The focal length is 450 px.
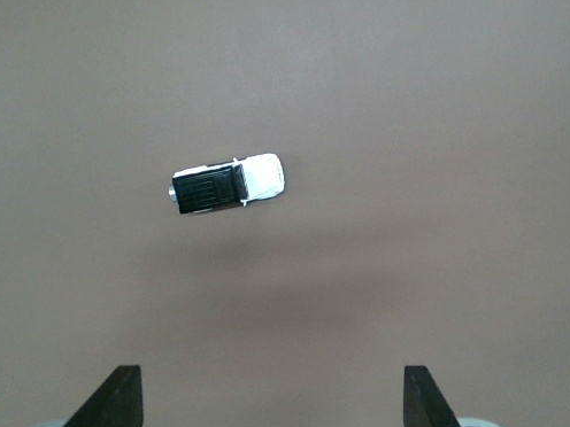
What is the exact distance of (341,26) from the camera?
0.510 m

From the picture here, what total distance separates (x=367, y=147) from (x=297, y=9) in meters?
0.180

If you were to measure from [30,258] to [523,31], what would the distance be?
0.662 m

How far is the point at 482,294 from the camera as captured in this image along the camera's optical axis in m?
0.564

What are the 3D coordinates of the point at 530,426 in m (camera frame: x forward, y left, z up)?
(0.595, -0.335, -0.291)

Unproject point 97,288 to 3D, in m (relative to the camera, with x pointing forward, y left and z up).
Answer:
(0.577, 0.239, -0.096)

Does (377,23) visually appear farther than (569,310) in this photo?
No

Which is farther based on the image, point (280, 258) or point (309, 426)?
point (309, 426)

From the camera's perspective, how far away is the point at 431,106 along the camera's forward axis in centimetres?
52.3

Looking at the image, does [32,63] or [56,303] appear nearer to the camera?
[32,63]

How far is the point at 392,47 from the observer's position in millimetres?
512

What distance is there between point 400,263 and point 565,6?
36.0cm

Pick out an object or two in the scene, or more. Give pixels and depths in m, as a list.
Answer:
- jeep (228, 185): 0.504 m

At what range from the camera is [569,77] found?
1.679 feet

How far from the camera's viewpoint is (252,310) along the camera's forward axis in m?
0.577

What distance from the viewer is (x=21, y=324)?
58.9cm

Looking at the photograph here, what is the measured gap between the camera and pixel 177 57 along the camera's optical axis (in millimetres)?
522

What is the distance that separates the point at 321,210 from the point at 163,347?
0.895 ft
